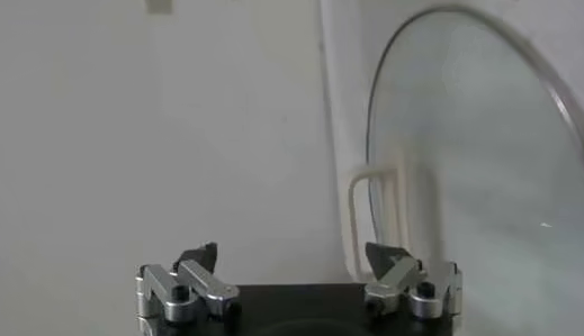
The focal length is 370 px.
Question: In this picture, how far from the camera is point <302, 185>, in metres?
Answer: 0.616 m

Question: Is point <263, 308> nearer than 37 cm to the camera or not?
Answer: yes

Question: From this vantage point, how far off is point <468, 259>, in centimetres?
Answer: 24.7 cm

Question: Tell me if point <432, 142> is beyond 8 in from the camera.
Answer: yes

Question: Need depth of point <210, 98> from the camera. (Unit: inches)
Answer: 22.5 in

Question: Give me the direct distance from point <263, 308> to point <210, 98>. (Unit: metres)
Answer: 0.459 m

